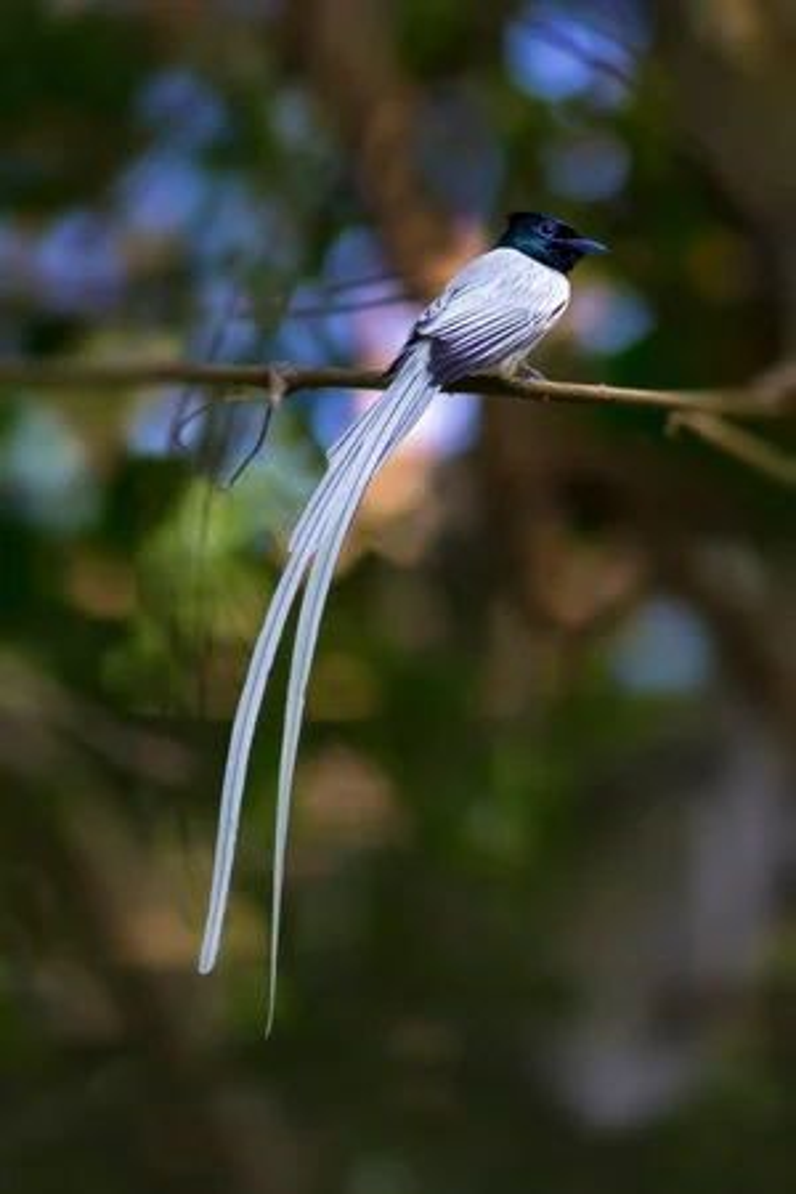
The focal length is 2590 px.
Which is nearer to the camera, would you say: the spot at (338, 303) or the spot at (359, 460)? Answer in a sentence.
Of the spot at (338, 303) and the spot at (359, 460), nearest the camera position is the spot at (359, 460).
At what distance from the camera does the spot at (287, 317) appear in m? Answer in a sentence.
From the lens, the spot at (287, 317) is about 1.567 m away.
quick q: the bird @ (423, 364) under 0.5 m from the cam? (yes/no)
no
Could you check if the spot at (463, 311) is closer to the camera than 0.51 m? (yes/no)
no
